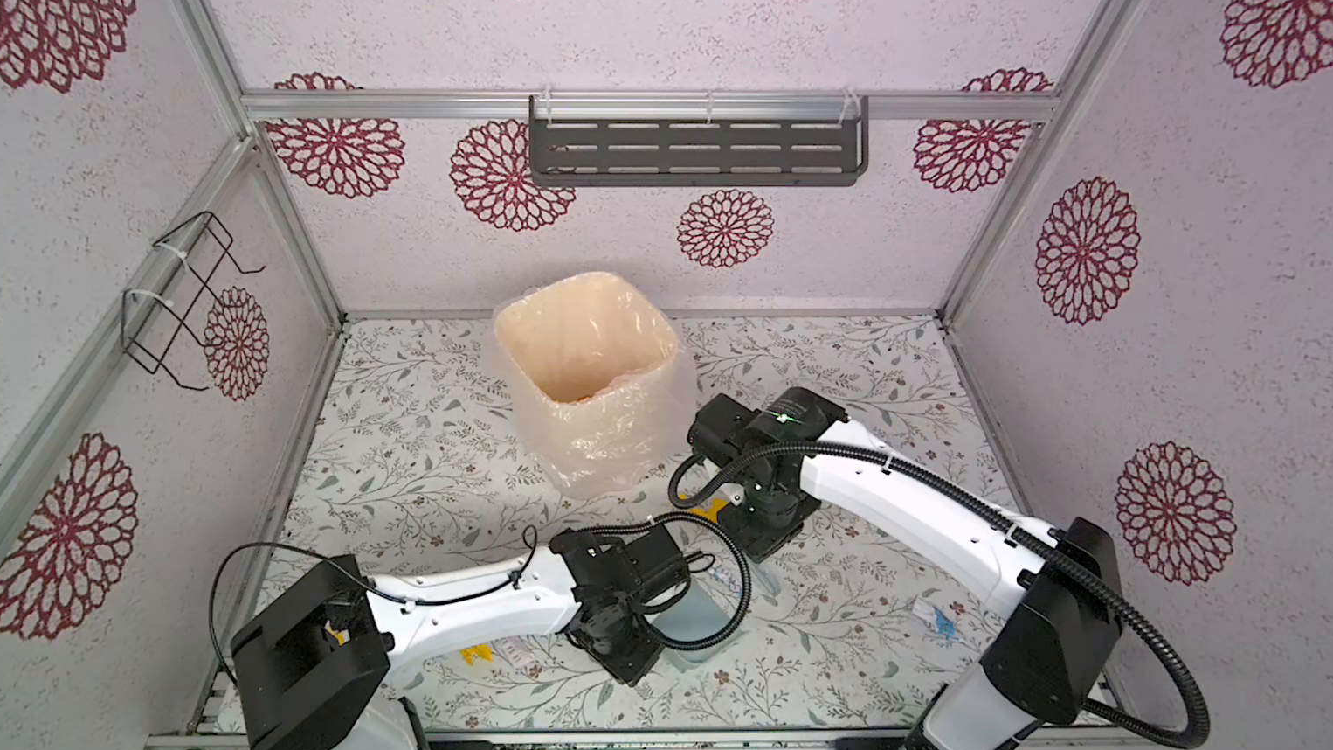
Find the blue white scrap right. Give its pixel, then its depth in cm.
(929, 613), 86.9 cm
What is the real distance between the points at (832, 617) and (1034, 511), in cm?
42.5
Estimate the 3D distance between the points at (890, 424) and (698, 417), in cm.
56.7
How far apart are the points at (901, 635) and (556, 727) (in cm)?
46.7
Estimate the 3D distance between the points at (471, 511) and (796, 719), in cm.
52.4
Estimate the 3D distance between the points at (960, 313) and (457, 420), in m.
0.965
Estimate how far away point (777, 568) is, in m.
0.927
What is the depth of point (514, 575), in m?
0.529
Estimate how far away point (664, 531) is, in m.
0.665
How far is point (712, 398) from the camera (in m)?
0.663
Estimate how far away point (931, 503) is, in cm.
49.1
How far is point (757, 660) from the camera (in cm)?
84.5
